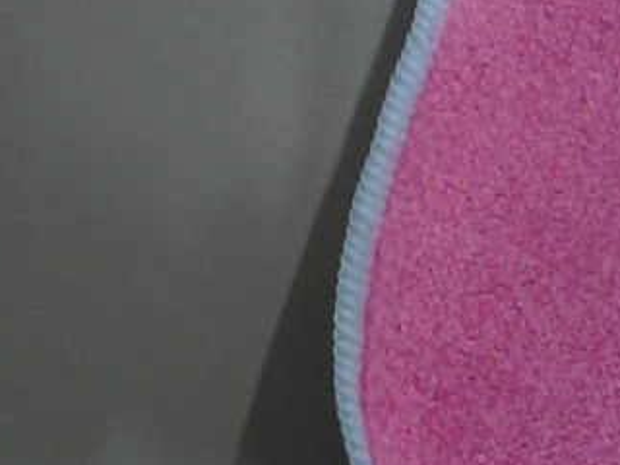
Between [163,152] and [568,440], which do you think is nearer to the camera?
[163,152]

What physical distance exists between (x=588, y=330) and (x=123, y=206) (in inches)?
3.69

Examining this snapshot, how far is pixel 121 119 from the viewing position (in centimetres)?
15.6

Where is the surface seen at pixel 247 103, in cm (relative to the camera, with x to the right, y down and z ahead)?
(-1.1, -2.3, 16.1)

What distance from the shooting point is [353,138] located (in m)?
0.166

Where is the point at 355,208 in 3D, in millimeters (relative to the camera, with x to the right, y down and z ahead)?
(8, -4, 165)

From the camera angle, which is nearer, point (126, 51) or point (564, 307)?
point (126, 51)

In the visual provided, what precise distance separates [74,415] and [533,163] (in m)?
0.096

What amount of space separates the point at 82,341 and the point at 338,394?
0.151 ft

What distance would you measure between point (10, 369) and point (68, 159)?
0.036 meters

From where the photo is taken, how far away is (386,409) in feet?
0.561

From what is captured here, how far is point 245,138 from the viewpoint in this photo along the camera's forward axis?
0.161 metres

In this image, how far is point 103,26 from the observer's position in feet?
0.502

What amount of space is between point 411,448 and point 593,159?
66 mm

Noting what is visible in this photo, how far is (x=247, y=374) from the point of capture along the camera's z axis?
16.6cm

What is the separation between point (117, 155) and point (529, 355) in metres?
0.087

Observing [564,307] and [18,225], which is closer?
[18,225]

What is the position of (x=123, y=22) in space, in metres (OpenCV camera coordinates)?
(-0.032, -0.036, 0.154)

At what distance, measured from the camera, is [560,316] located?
0.583ft

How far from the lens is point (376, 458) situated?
0.561ft

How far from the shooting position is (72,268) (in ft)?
0.514
